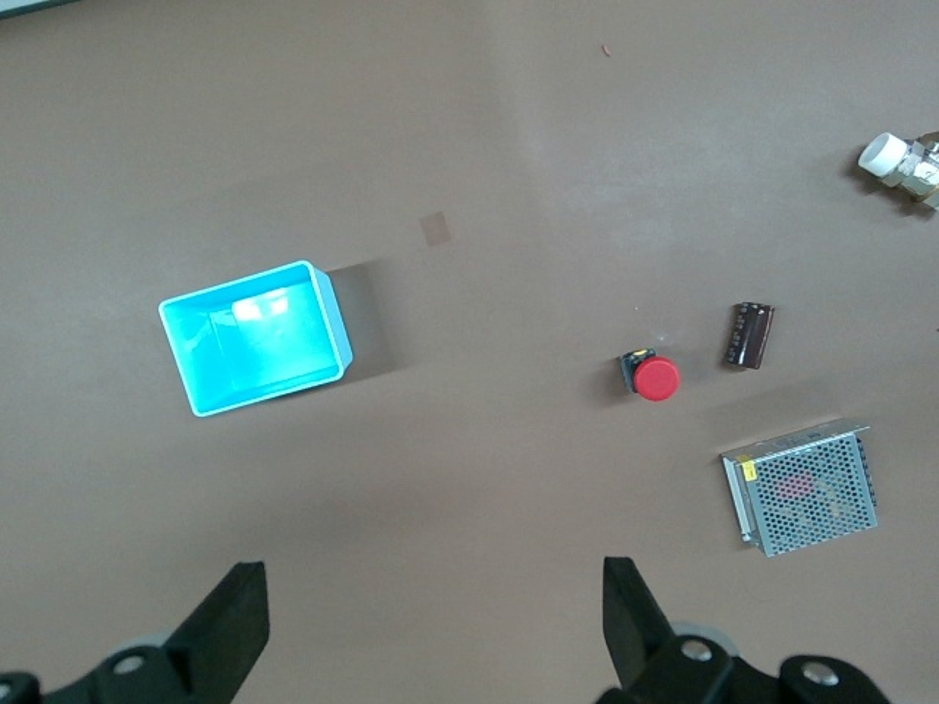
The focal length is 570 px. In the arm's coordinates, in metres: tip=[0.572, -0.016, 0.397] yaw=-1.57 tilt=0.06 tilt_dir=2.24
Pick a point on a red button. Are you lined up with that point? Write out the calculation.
Red button: at (656, 377)
Where the gripper would land: (482, 370)
Error right in the image ≈ 0.153 m
Error up in the image ≈ 0.003 m
Image right, in the arm's axes = (cos(yaw), sin(yaw)) = (cos(-1.57), sin(-1.57)) = (0.001, -1.000)
Image up, in the arm's axes = (-sin(yaw), cos(yaw)) = (1.000, 0.001)
Move = error right × image right + error up × image up = 0.153 × (0.001, -1.000) + 0.003 × (1.000, 0.001) = (0.003, -0.153) m
Goal = tip + move = (0.572, -0.016) + (0.003, -0.153) = (0.575, -0.169) m
Distance to move = √(0.003² + (-0.153)²) = 0.153 m
Lined up (within 0.02 m)? 0.153 ≥ 0.02, so no
